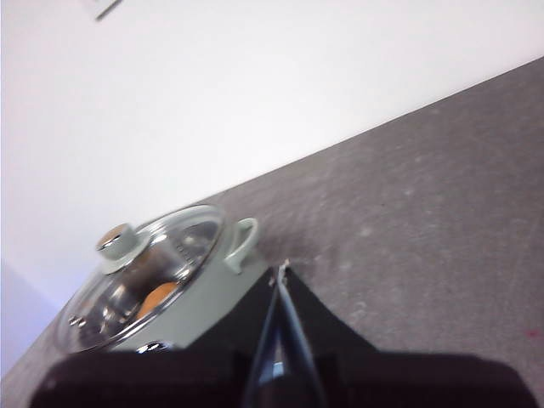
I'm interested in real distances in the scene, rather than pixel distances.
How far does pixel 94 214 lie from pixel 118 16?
564mm

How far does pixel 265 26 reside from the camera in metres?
0.722

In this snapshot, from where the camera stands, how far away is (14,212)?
1.169 metres

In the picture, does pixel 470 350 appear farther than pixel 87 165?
No

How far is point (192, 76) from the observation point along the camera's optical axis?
81.3cm

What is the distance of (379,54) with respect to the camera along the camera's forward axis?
70.0 centimetres

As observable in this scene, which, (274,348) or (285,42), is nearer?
(274,348)

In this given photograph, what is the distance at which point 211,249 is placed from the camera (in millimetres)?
406

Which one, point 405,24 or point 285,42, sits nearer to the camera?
point 405,24

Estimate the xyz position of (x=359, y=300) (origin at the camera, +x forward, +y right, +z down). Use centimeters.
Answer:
(42.7, 9.0, 10.9)

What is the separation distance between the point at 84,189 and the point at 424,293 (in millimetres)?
966

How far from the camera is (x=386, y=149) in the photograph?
67.5cm

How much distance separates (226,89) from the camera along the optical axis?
0.811 metres

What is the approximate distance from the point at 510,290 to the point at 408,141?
14.23 inches

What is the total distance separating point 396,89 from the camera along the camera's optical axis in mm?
729

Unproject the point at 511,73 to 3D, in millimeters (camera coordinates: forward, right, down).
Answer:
(649, 392, -218)

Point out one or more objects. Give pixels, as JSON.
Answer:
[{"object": "orange potato", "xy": [159, 296]}]

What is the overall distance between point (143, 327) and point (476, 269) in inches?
12.79
